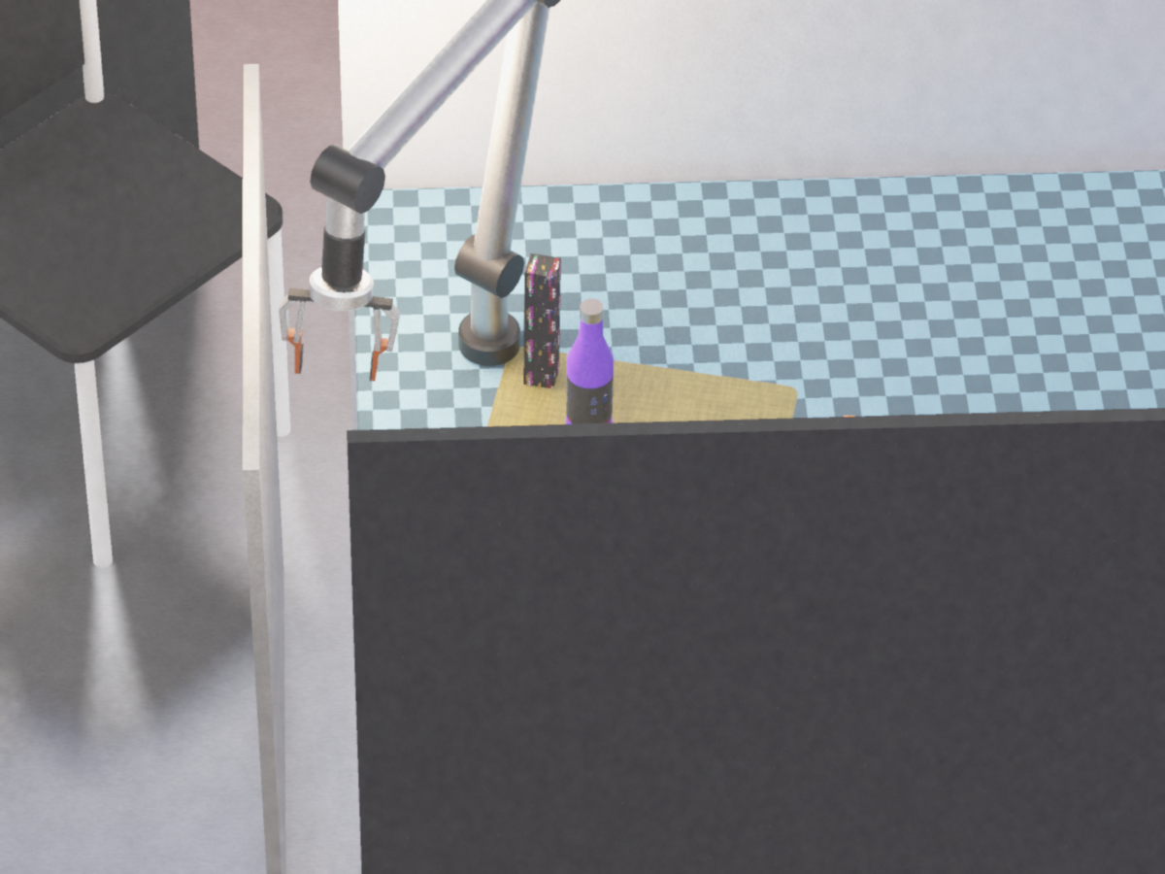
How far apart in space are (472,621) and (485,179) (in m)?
0.722

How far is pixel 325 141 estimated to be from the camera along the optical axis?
7.140 meters

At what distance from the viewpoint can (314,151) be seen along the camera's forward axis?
7.121 meters

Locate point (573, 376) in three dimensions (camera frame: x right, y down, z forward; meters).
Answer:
(-0.012, -0.078, 5.477)

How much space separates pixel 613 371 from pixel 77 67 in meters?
1.330

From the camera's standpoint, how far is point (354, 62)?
5.772m

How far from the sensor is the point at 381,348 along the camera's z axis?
5.326 m

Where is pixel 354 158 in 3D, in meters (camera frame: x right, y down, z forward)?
(-0.276, -0.338, 5.189)

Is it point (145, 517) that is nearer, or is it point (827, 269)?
point (827, 269)

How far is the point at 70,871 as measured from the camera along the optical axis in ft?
19.836

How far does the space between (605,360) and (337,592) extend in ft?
3.594

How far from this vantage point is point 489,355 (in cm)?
564.8

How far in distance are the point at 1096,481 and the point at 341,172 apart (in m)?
0.993

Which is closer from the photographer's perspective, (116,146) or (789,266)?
(789,266)

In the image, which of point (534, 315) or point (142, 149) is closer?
point (534, 315)

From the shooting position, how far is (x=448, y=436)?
189.70 inches

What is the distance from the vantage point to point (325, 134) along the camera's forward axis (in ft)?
23.465

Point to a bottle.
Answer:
(589, 370)
